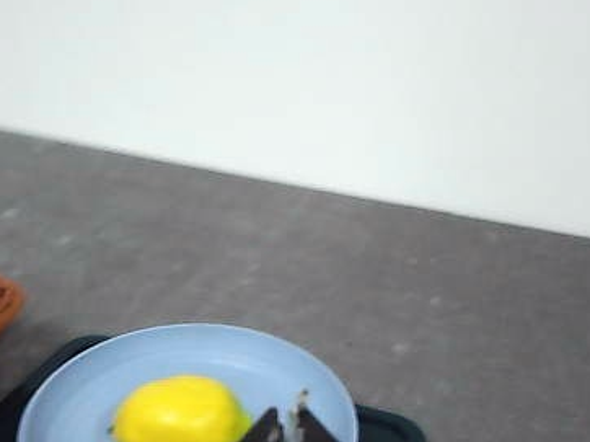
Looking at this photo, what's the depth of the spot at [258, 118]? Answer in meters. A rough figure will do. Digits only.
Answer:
0.83
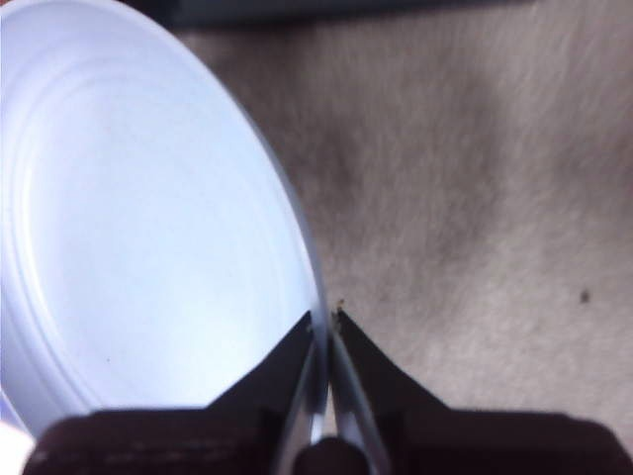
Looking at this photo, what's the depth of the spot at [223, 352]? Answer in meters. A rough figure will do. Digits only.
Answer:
0.17
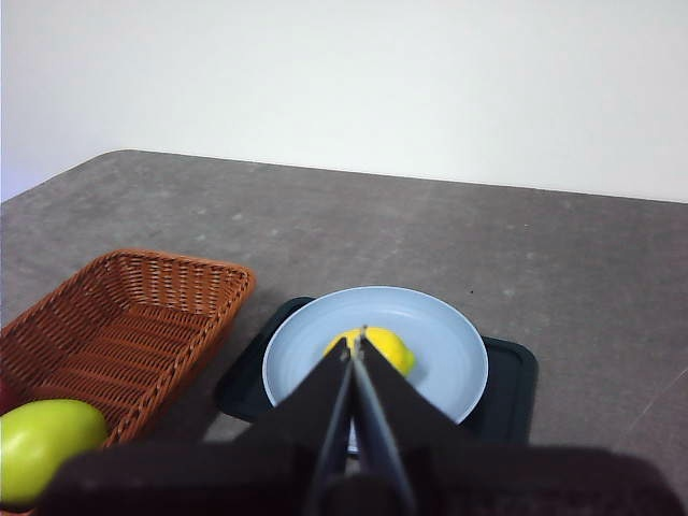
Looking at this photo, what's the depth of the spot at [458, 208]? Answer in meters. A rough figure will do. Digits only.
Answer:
0.72
